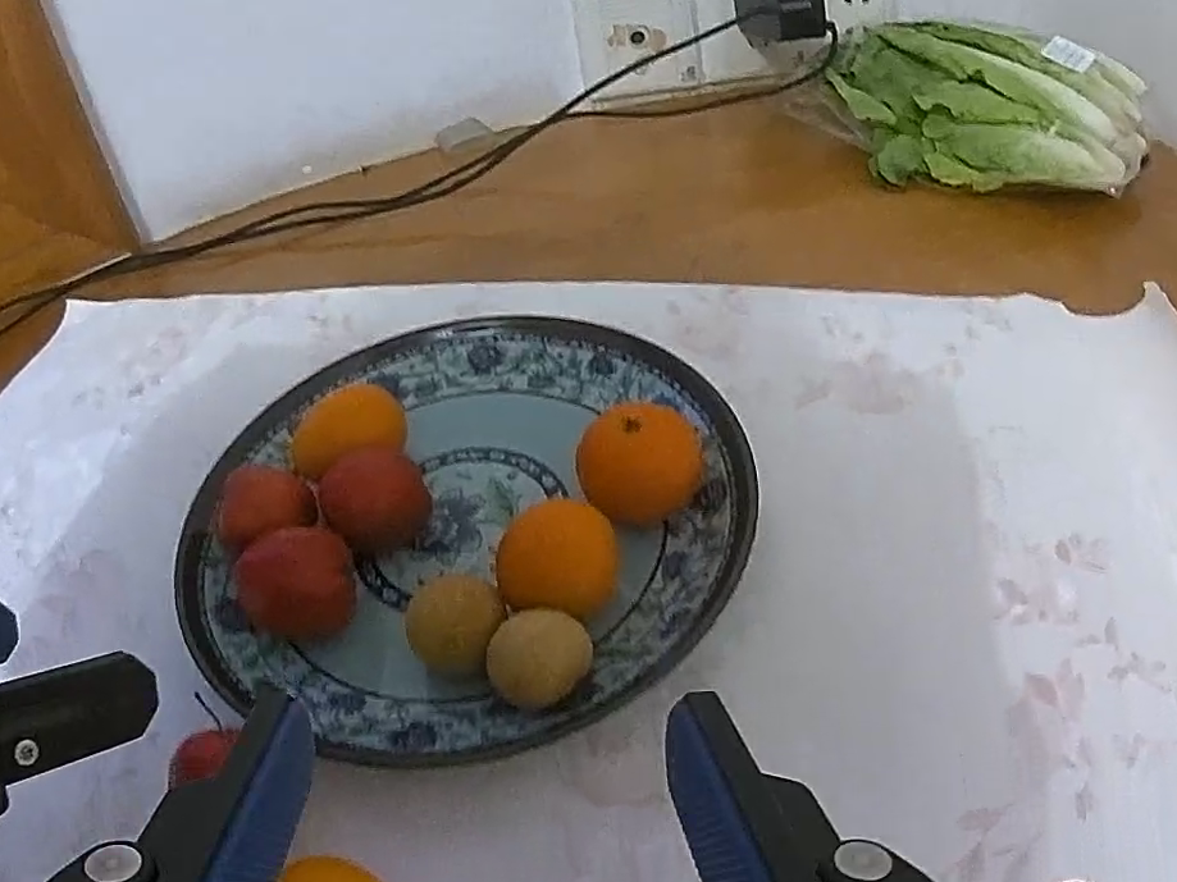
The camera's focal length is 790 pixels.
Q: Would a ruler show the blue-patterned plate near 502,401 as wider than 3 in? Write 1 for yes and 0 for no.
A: 1
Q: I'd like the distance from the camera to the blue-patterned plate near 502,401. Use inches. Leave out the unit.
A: 10.9
